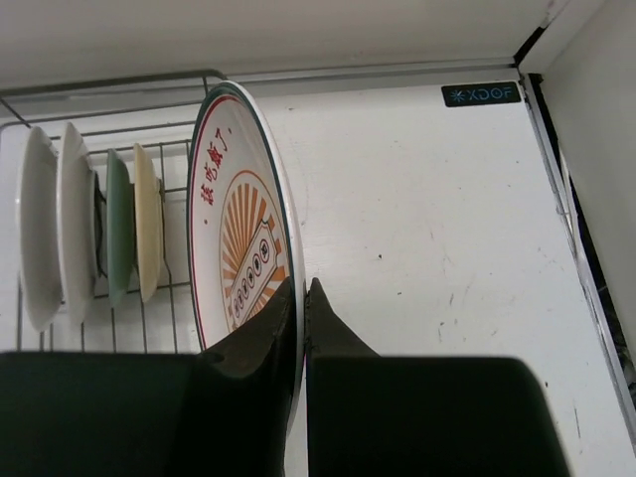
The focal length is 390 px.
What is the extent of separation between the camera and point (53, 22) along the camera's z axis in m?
0.405

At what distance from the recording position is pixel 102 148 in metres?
0.476

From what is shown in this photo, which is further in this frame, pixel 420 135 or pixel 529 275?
pixel 420 135

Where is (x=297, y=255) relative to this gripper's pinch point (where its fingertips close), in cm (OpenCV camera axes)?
(-0.1, -1.3, -1.9)

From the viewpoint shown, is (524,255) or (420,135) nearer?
(524,255)

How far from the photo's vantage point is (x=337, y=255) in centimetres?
45.9

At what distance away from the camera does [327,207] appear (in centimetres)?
47.5

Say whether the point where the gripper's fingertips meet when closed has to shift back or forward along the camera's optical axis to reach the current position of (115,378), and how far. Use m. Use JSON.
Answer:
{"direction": "back", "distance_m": 0.117}

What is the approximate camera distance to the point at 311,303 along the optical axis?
115mm

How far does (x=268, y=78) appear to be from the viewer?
1.691 ft

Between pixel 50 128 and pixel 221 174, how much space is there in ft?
1.303

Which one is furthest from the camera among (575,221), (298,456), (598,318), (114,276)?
(575,221)

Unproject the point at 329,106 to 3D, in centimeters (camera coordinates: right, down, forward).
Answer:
(1.4, -18.1, 51.2)

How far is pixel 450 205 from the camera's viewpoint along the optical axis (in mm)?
485

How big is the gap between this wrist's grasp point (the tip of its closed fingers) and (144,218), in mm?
219

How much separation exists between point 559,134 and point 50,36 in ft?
2.184

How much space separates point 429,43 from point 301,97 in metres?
0.184

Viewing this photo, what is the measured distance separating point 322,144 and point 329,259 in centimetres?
15.1

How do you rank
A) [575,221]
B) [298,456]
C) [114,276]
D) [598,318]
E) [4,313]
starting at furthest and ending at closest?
[575,221], [598,318], [4,313], [114,276], [298,456]

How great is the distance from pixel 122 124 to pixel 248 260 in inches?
15.30

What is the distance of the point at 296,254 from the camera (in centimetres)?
13.0

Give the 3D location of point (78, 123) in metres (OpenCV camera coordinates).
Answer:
(-0.301, -0.151, 0.482)

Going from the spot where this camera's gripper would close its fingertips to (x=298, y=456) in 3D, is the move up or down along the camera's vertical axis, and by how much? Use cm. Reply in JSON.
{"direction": "down", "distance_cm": 2.3}

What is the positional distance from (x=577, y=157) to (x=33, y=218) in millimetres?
635

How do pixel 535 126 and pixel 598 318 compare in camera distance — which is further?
pixel 535 126

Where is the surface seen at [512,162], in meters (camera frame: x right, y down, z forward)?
(0.254, -0.108, 0.507)

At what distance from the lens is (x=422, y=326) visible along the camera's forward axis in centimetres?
44.3
